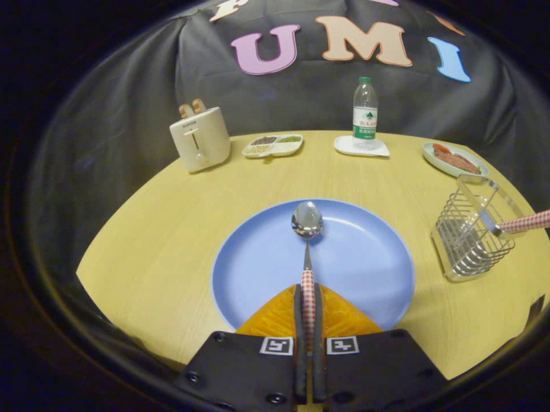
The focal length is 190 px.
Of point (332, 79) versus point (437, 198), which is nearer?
point (437, 198)

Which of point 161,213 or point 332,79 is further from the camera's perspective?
point 332,79

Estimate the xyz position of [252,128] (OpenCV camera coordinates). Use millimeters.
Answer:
(-114, -401, 784)

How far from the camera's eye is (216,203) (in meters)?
0.343

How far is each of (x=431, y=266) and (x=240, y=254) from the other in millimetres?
231

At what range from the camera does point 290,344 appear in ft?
0.192

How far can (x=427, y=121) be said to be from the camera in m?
0.485

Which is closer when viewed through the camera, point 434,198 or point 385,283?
point 385,283

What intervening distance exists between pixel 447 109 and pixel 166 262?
1010 mm

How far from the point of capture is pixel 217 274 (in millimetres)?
180

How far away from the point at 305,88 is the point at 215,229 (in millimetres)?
675

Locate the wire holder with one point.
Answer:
(468, 234)

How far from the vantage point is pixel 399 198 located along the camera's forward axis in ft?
0.851

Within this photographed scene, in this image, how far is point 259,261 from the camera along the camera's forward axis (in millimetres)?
208

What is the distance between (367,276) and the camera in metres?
0.162

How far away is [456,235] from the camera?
12.7cm

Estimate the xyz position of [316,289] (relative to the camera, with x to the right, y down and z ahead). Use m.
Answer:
(0.028, 0.069, 0.120)

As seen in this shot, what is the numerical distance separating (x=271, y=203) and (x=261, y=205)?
0.018 m
